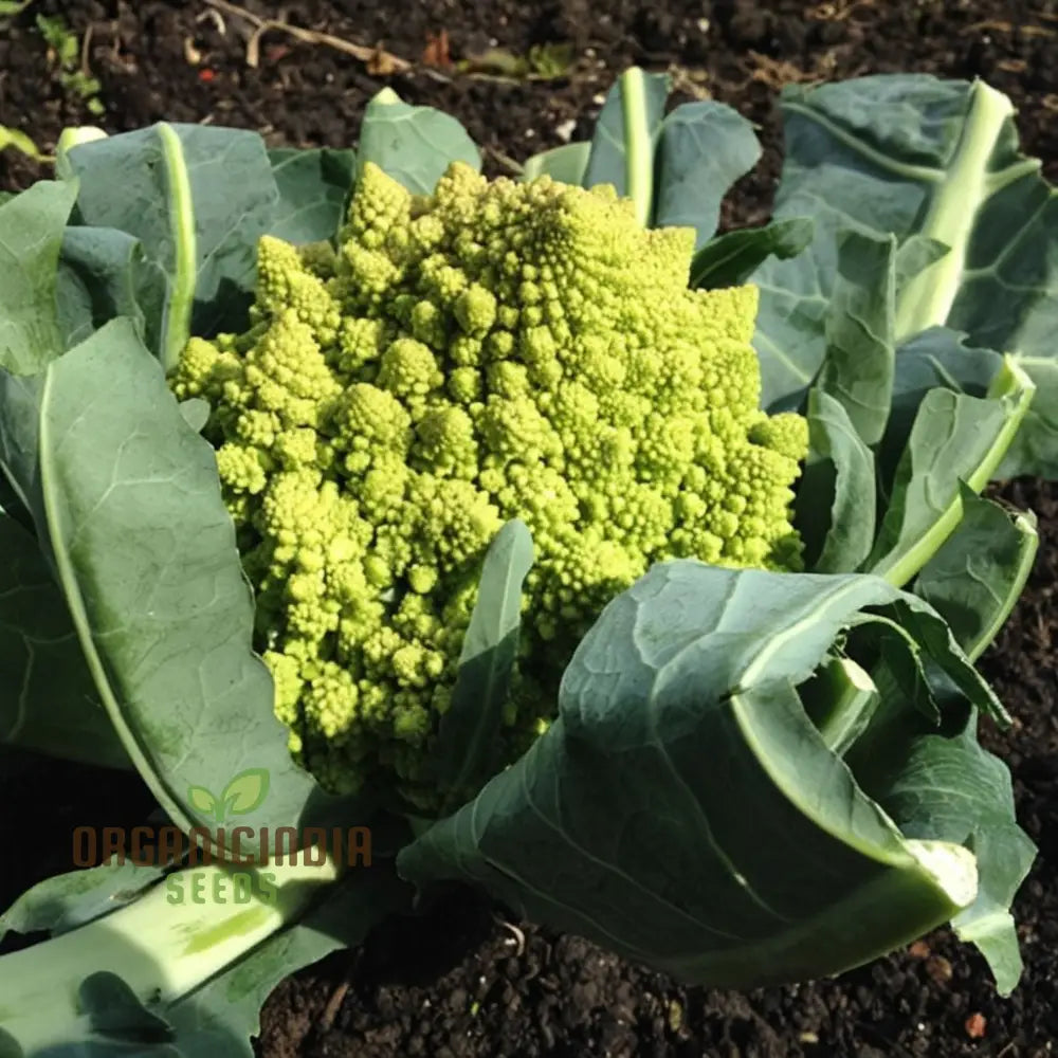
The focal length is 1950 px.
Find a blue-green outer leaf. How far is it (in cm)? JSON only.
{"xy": [698, 786], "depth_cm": 42.9}
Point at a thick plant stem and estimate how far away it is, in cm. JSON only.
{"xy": [958, 213], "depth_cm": 65.1}
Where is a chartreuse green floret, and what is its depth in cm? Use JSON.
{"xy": [475, 439], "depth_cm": 54.2}
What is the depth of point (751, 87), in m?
0.849
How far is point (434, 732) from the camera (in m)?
0.532
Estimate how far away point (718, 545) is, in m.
0.530
